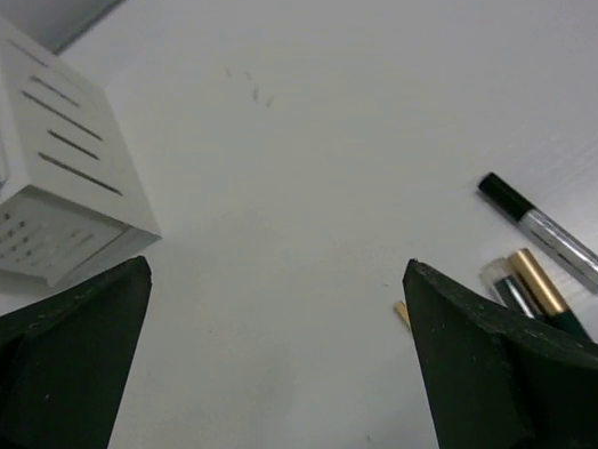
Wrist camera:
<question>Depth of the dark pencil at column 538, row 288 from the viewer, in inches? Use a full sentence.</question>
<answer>The distance from the camera to the dark pencil at column 538, row 288 is 9.9 inches.</answer>
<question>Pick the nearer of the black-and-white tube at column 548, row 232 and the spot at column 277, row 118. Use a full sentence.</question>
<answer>Out of the black-and-white tube at column 548, row 232 and the spot at column 277, row 118, closest to the camera is the black-and-white tube at column 548, row 232.</answer>
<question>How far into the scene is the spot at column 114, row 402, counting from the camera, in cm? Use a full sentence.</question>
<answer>From the viewpoint of this photo, the spot at column 114, row 402 is 12.3 centimetres away.</answer>
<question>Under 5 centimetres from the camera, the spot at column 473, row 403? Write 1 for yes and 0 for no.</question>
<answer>0</answer>
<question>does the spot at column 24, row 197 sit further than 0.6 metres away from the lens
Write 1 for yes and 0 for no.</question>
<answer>0</answer>
